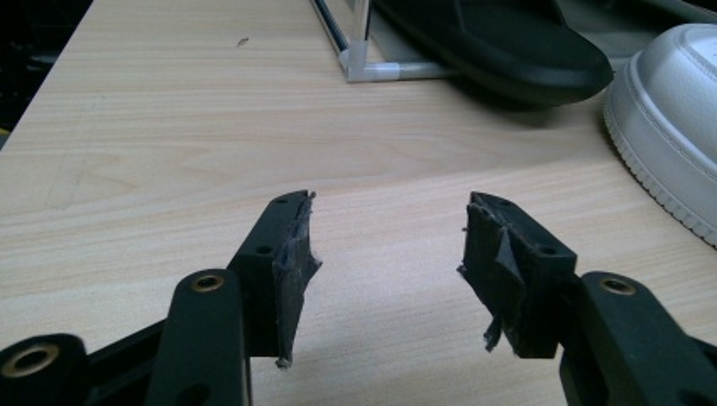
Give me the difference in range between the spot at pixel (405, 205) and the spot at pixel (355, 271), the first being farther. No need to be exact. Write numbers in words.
three centimetres

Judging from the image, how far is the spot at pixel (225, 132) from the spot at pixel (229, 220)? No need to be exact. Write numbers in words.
six centimetres

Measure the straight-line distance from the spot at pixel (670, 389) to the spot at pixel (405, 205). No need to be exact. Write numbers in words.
thirteen centimetres

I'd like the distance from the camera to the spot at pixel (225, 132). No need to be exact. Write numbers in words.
nineteen centimetres

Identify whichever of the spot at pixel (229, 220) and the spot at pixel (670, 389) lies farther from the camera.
the spot at pixel (229, 220)

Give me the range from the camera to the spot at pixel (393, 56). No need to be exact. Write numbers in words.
twenty-seven centimetres

